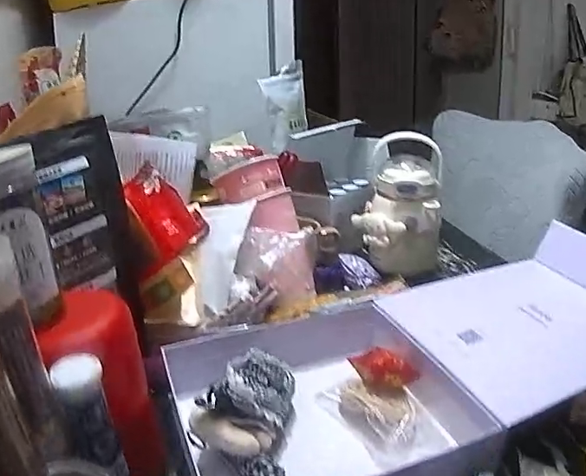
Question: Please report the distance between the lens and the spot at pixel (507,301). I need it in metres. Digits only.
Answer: 0.515

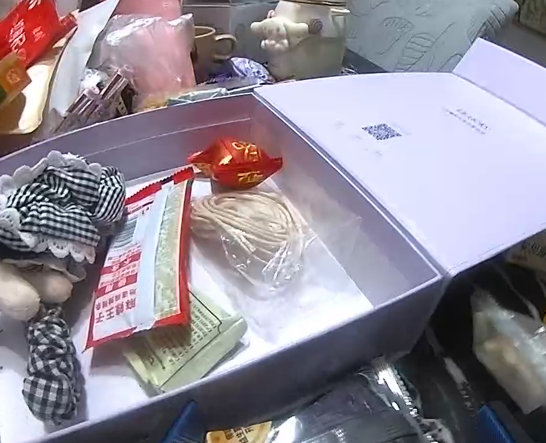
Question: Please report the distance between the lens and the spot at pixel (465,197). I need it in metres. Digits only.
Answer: 0.182

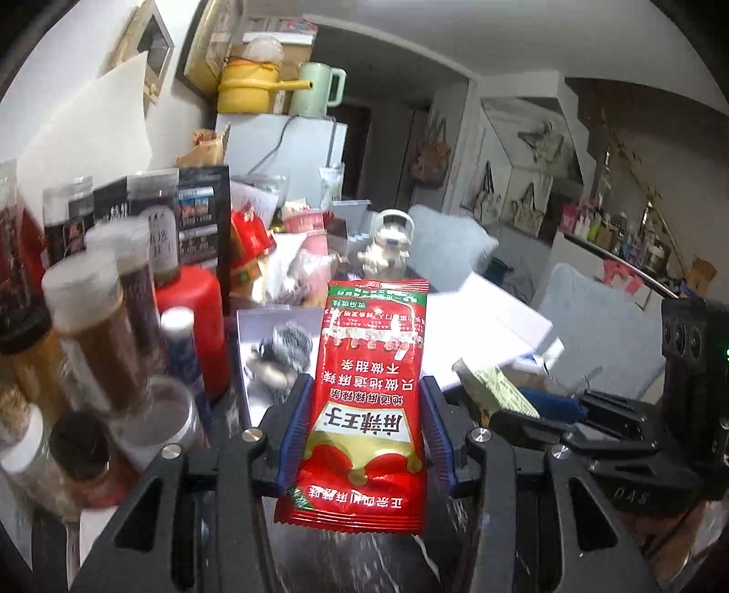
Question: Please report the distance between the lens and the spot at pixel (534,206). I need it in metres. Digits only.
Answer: 2.195

